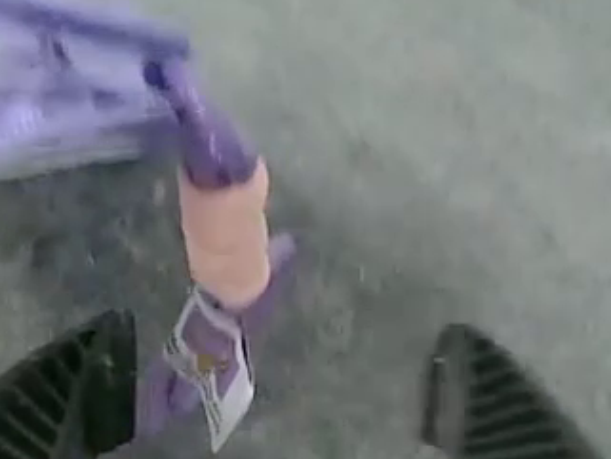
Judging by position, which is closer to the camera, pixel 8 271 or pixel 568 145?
pixel 8 271

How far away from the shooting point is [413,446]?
25.9 centimetres

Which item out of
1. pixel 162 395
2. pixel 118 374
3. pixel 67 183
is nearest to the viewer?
pixel 118 374

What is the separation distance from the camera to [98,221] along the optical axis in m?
0.283

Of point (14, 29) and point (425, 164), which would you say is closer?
point (14, 29)

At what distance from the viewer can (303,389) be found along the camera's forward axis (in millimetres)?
263

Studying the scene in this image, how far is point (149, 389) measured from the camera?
0.258m

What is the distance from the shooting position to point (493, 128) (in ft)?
1.032

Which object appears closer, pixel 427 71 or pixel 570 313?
pixel 570 313

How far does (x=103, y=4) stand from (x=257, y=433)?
17.7 centimetres

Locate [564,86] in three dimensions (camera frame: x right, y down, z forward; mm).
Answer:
(94, -53, 326)

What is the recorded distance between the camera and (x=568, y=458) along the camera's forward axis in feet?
0.336

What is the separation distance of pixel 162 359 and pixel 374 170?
9.9cm

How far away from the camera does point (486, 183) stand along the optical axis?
0.994 feet

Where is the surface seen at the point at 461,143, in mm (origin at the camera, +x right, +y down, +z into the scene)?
(55, -31, 310)

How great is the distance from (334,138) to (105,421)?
0.682ft

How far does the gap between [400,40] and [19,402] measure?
25.8 centimetres

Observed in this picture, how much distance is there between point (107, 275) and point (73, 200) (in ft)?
0.102

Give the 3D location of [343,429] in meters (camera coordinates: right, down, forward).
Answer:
(0.011, 0.058, 0.259)

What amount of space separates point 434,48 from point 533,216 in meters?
0.076

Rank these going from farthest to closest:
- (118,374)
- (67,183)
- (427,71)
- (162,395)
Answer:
(427,71) > (67,183) > (162,395) > (118,374)

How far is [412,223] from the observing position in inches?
11.55

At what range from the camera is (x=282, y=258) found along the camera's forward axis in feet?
0.925
